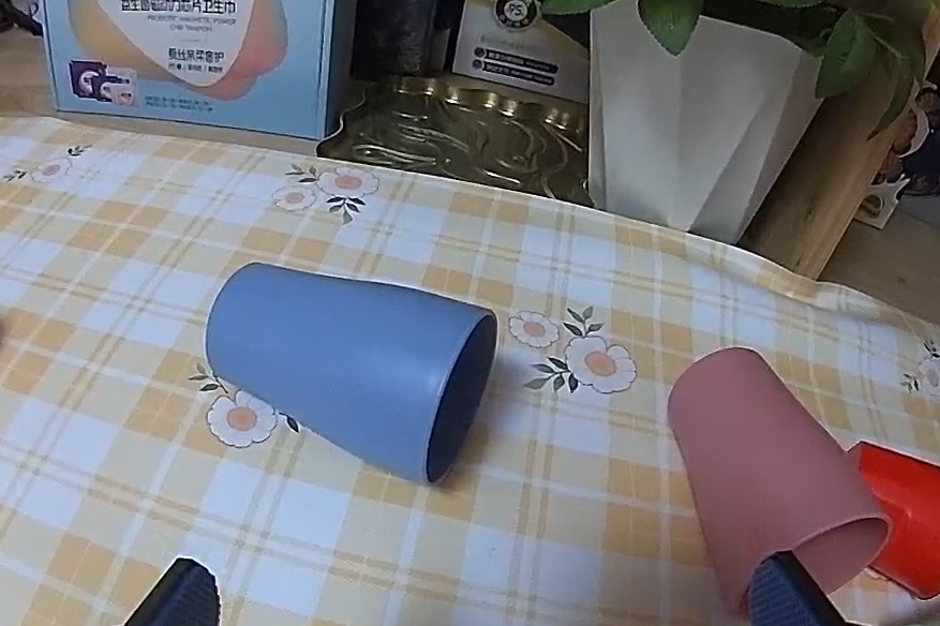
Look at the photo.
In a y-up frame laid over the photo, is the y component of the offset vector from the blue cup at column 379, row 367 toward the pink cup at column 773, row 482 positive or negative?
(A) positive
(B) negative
(B)
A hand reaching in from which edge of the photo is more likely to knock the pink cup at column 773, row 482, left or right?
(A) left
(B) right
(B)
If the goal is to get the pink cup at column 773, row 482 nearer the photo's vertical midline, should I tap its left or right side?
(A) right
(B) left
(A)
